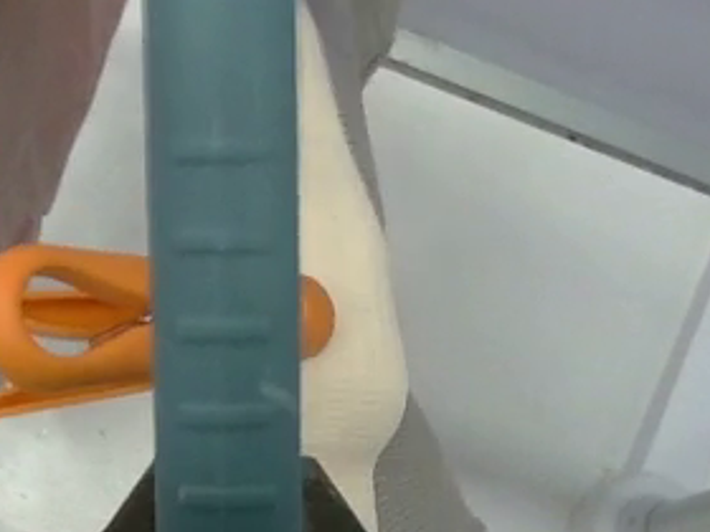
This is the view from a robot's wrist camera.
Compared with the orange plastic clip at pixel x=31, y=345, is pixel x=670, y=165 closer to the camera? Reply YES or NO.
NO

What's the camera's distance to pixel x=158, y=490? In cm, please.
approx. 7.5 cm

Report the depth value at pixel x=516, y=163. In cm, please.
approx. 55.1 cm

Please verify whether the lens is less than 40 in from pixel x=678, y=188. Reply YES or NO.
YES

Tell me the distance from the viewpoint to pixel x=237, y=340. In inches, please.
approx. 2.9 in

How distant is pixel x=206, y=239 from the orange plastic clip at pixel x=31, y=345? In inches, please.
approx. 2.7 in

